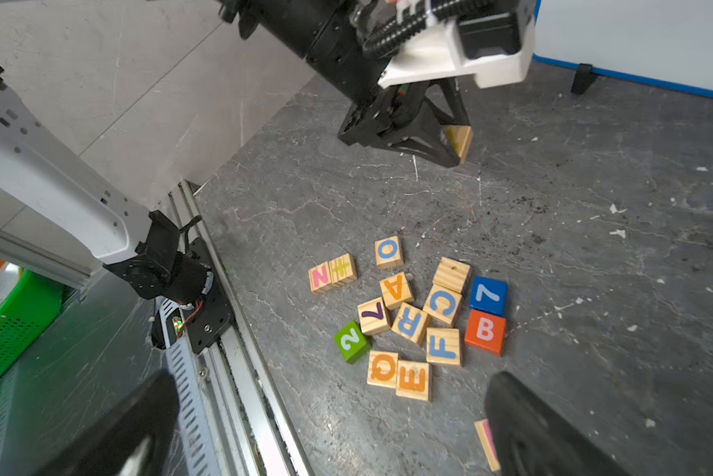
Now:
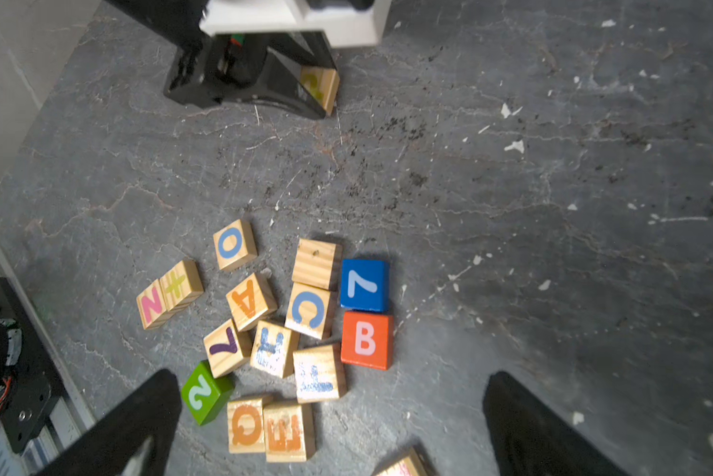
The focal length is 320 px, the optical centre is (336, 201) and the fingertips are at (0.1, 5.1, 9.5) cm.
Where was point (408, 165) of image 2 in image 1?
[531, 228]
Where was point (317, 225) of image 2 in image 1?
[453, 253]
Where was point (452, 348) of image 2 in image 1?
[552, 355]
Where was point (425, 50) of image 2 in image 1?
[554, 159]
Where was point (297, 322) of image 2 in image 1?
[433, 309]
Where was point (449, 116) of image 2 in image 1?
[568, 204]
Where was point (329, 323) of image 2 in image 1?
[456, 317]
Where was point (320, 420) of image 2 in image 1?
[438, 382]
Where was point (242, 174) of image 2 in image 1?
[398, 209]
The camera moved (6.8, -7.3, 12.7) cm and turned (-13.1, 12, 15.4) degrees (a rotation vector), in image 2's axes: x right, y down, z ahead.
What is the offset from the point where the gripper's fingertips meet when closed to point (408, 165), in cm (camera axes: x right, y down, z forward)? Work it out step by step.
Match in image 1: (531, 228)
Lens distortion: small, but non-square pixels can throw off triangulation
Depth by eye ≈ 23.0 cm
Right of the camera = (x - centre x) * depth / focal length = (408 - 336) * 23.0 / 320 = 5.2 cm
Down from the camera = (y - centre y) * depth / focal length = (165 - 201) * 23.0 / 320 = -2.6 cm
Offset = (right, down, depth) - fingertips = (5.2, -2.6, 23.0) - (0.1, 5.1, 9.5) = (5.1, -7.7, 13.5) cm
Between the fingers? no
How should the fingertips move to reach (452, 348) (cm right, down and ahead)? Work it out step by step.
Match in image 1: (552, 355)
Lens distortion: small
Corrected for the turn = (552, 355) rotated by (13.1, -12, -15.4) degrees = (475, 218)
Disparity in y = 218 - 348 = -130 px
Pixels from centre = 218 - 201 = 17 px
Depth = (focal length * move down - pixels from centre * move ahead) / disparity = (320 * (-7.3) - 17 * 12.7) / (-130) = (-2336 - 215.9) / (-130) = -2551.9 / (-130) = 19.6 cm
Right of the camera ≈ 7.2 cm
Down from the camera ≈ 8.4 cm
Offset = (right, down, depth) - fingertips = (7.2, 8.4, 19.6) - (0.1, 5.1, 9.5) = (7.1, 3.3, 10.1) cm
Between the fingers? no
